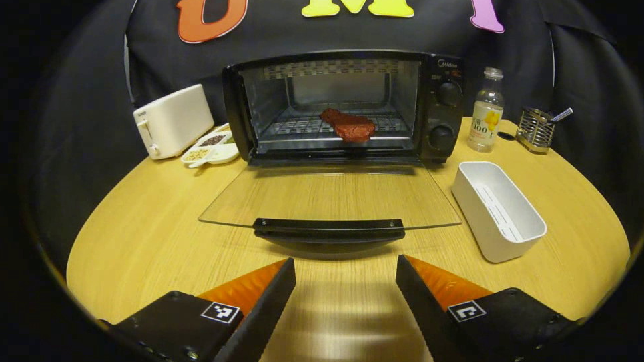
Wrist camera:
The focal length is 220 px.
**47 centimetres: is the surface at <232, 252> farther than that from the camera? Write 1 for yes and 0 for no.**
0

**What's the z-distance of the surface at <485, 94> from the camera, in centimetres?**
26.8 centimetres.

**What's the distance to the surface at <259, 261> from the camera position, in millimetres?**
206 millimetres.

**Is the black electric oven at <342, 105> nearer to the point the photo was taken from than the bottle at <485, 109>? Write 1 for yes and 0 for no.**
0

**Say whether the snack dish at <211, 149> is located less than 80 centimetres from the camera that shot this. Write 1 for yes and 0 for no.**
1

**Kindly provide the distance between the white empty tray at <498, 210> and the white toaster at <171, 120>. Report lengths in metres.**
0.647 metres.

